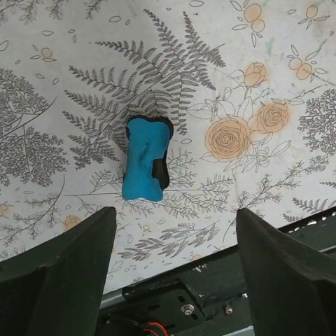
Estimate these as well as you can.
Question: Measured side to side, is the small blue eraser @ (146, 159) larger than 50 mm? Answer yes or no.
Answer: No.

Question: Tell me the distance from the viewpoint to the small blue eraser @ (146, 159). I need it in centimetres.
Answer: 24.3 cm.

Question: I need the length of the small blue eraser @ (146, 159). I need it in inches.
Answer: 2.7 in.

